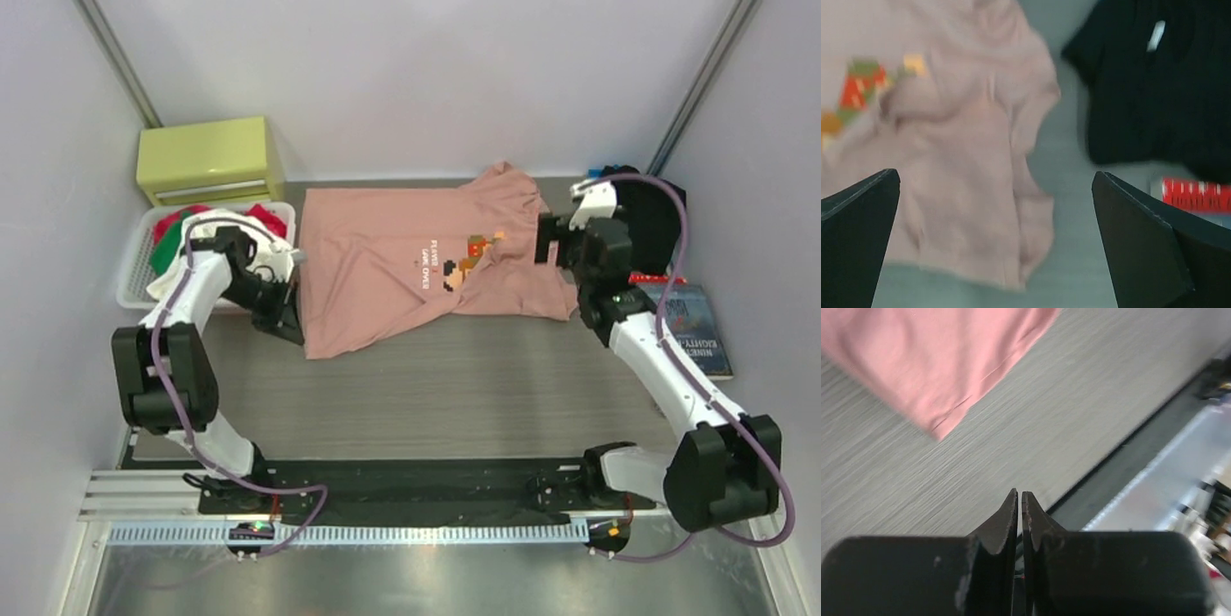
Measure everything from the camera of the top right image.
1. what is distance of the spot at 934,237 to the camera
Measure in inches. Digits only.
12.5
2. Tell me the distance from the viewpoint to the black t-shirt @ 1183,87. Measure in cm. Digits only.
37.8
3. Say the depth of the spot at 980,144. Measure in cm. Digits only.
35.8
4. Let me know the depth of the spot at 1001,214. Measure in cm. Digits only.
33.5
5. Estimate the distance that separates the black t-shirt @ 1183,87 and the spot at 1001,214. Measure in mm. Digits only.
236
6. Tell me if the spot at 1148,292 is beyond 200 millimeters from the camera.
no
